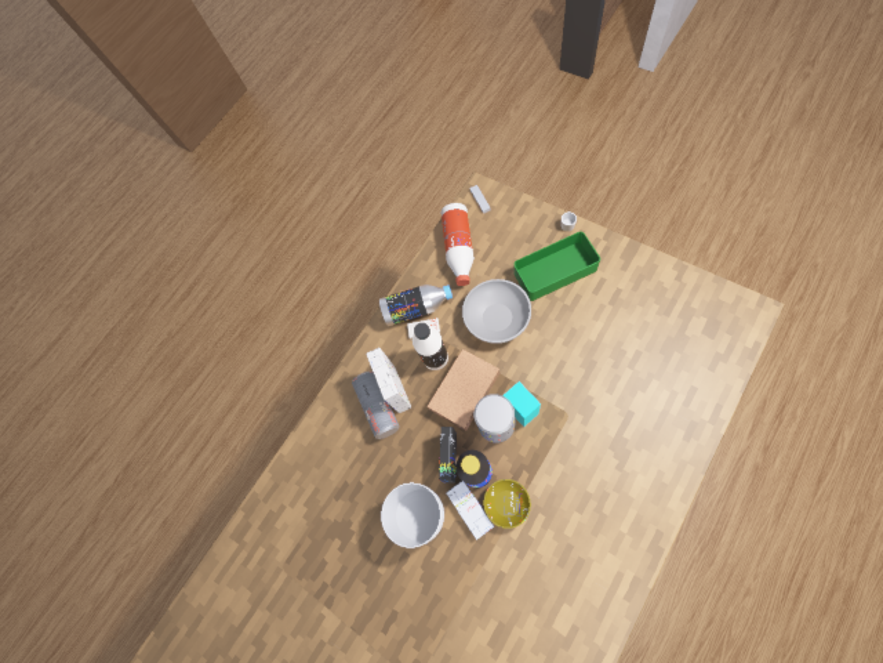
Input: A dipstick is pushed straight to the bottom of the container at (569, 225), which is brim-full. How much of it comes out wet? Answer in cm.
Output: 2.3 cm.
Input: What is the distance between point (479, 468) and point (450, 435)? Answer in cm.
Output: 10.5 cm.
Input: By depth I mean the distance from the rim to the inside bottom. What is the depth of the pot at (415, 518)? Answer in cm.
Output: 8.3 cm.
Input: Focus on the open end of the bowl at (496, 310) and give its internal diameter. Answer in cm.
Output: 13.6 cm.
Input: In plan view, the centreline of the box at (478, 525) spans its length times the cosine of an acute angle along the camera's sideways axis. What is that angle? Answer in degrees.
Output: 56 deg.
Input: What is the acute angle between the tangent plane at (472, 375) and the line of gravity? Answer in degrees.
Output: 90 deg.
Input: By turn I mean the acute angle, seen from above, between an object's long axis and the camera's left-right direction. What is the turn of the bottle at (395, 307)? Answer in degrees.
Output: 16 deg.
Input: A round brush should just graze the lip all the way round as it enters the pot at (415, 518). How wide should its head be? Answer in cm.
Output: 10.4 cm.
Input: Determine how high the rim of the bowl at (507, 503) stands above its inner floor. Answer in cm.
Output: 2.2 cm.
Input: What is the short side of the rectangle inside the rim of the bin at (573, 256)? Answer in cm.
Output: 8.1 cm.
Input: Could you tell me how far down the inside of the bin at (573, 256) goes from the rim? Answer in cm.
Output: 4.3 cm.
